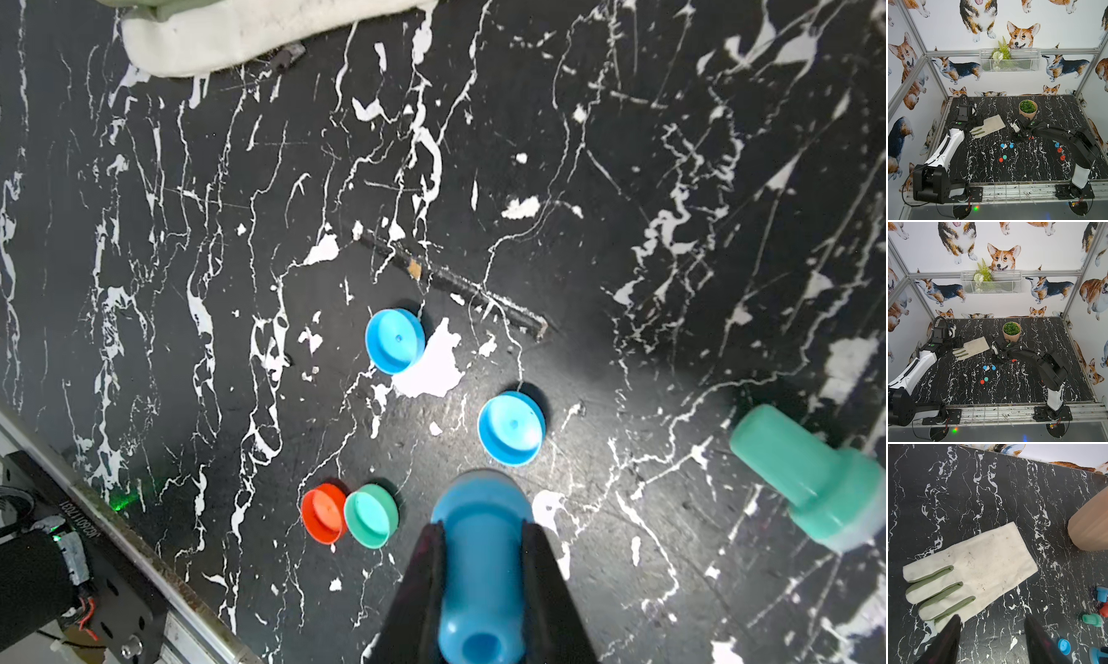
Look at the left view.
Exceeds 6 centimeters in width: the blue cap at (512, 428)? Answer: No.
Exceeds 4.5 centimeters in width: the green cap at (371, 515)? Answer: No.
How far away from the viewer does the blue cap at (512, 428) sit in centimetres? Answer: 16.5
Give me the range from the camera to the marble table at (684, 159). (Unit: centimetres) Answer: 13.4
